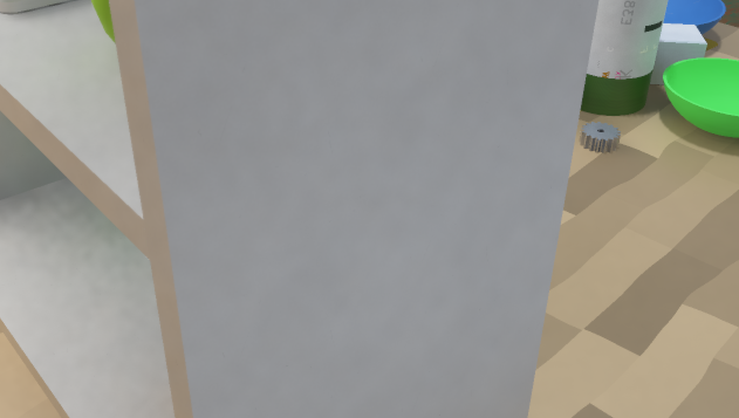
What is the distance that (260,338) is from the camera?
0.293 metres

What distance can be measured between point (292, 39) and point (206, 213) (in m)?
0.058

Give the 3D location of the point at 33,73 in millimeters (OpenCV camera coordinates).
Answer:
(-139, -56, 345)

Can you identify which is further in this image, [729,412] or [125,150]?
[729,412]

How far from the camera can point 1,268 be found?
1.908 ft

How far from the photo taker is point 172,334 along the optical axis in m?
0.274

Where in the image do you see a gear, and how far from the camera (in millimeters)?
(600,137), 757 millimeters

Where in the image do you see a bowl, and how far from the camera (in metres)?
(733,96), 0.842 metres

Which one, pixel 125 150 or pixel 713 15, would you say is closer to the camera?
pixel 125 150

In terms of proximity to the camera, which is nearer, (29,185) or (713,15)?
(29,185)

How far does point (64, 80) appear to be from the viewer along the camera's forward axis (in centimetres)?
34.0

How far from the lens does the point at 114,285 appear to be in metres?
0.569

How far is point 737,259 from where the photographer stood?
24.81 inches

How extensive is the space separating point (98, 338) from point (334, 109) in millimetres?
323

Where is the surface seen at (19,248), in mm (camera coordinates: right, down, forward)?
(-250, 28, 601)

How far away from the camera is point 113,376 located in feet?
1.634

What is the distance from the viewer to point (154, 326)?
1.756 ft

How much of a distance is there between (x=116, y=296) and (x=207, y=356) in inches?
11.88

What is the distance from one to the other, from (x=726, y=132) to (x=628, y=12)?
5.66 inches
